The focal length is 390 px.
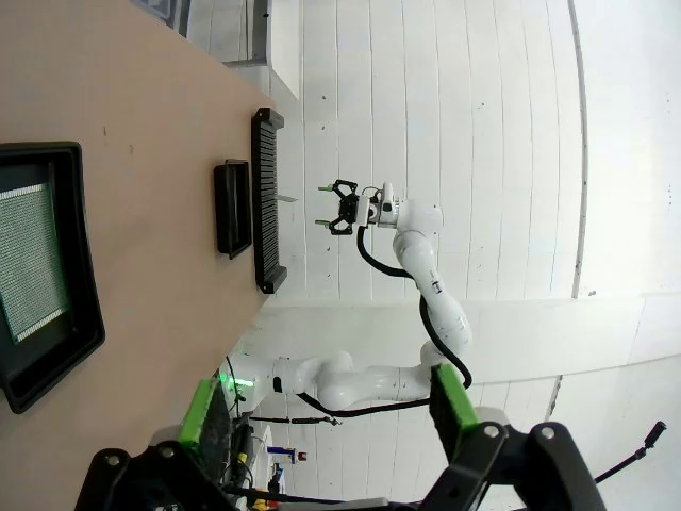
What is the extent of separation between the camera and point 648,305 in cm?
207.1

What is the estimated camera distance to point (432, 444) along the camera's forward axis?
2396mm

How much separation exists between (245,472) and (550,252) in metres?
1.951

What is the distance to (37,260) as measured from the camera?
0.838 ft

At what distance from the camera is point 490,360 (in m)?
2.205

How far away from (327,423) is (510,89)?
2345 mm

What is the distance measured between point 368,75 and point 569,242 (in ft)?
4.945

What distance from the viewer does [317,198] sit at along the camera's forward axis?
207.6 centimetres

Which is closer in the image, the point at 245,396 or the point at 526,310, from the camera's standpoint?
the point at 245,396

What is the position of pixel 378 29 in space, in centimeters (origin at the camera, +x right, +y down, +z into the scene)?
(21.0, -127.0, 184.3)

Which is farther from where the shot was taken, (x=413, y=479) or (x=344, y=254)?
(x=413, y=479)

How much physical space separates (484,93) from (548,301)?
1.281m

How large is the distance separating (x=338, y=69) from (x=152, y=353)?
6.149ft

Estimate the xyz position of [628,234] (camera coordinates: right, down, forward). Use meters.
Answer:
(1.847, -0.168, 1.977)

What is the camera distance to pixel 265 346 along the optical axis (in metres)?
2.299

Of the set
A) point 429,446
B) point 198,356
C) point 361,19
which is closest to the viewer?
point 198,356

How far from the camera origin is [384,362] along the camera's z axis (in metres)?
2.266

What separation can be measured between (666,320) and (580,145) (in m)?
1.527

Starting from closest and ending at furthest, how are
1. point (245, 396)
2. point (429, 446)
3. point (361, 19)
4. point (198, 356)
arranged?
point (198, 356) < point (245, 396) < point (361, 19) < point (429, 446)

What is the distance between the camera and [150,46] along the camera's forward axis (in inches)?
15.81

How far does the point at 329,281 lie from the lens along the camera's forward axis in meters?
2.189

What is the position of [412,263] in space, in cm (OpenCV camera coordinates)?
(18.5, 0.6, 97.4)

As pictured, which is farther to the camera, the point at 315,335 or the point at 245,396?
the point at 315,335
